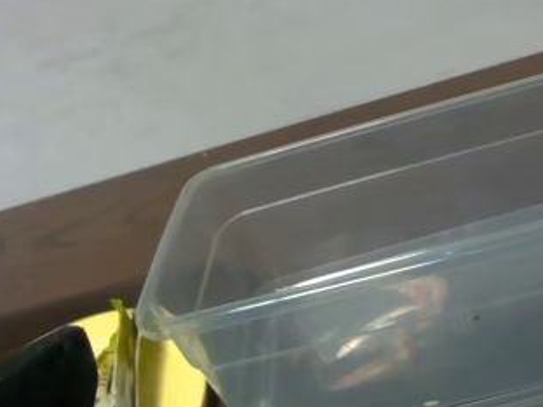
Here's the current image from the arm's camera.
Between pixel (x=359, y=319) and pixel (x=42, y=282), what's closest to the camera?
pixel (x=359, y=319)
Would you say pixel (x=178, y=406) or pixel (x=155, y=213) is farther from the camera?
pixel (x=155, y=213)
Say the depth of pixel (x=133, y=89). (in m)
0.621
